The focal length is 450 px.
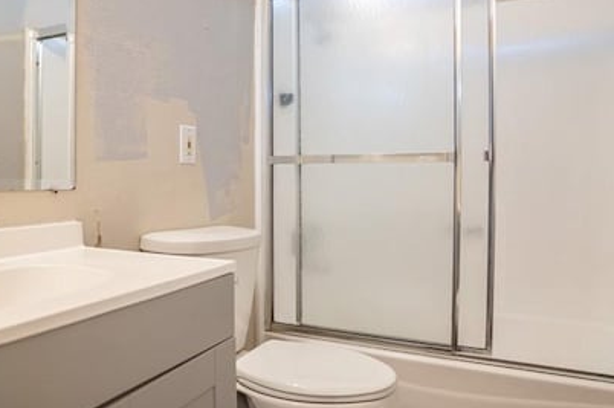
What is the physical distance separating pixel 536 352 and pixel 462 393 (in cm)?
60

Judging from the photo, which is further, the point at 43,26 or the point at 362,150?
the point at 362,150

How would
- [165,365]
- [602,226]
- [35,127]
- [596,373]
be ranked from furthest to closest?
1. [602,226]
2. [596,373]
3. [35,127]
4. [165,365]

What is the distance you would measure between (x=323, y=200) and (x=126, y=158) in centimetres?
101

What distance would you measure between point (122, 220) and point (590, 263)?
85.7 inches

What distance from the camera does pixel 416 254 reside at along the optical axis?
77.4 inches

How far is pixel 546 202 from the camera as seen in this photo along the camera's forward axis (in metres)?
2.36

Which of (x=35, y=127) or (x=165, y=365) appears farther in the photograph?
(x=35, y=127)

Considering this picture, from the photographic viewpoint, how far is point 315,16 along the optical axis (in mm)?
2028

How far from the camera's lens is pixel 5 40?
3.14 feet

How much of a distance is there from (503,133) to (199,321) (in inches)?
81.6

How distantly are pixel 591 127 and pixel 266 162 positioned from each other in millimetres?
1586

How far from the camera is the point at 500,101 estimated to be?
2.42 meters

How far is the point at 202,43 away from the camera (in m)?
1.57

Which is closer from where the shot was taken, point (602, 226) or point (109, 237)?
point (109, 237)

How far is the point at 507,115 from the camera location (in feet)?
7.92

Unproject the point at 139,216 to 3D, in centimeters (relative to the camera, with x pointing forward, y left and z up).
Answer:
(130, 49, -4)

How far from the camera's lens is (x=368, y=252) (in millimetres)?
2065

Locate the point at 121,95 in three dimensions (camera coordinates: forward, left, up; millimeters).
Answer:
(1223, 518, 301)

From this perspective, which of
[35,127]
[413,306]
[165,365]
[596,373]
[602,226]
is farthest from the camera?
[602,226]

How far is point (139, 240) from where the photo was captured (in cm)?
130

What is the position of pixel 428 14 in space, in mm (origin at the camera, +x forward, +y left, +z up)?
(1851, -477, 757)

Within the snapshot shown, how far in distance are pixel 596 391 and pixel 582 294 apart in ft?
2.97
